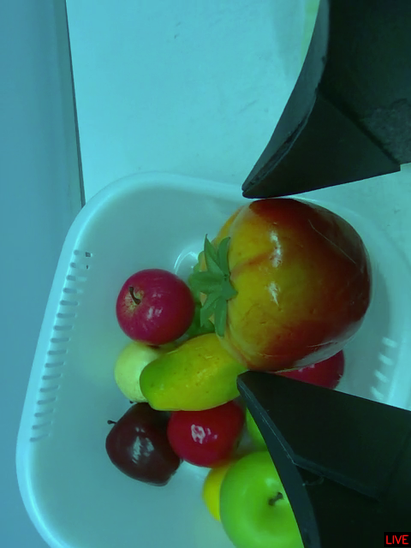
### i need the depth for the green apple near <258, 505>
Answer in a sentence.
Along the camera's viewing axis, the green apple near <258, 505> is 10.4 inches out.

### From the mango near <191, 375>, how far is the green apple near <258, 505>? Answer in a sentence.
Between the mango near <191, 375> and the green apple near <258, 505>, the distance is 4.5 inches.

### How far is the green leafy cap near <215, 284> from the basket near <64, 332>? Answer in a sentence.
The estimated distance from the basket near <64, 332> to the green leafy cap near <215, 284> is 8.9 inches.

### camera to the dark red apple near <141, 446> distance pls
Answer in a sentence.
The camera sees the dark red apple near <141, 446> at a depth of 14.0 inches.

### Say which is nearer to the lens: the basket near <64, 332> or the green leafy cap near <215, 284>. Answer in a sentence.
Between the basket near <64, 332> and the green leafy cap near <215, 284>, the one closer to the camera is the green leafy cap.

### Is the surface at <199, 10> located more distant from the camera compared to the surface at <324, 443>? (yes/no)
yes

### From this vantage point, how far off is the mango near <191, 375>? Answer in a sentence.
From the lens, the mango near <191, 375> is about 11.7 inches away.

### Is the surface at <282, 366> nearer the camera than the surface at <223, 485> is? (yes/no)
yes

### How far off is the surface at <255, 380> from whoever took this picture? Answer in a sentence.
From the lens, the surface at <255, 380> is about 5.6 inches away.

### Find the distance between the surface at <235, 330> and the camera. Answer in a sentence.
The picture puts the surface at <235, 330> at a depth of 5.3 inches.

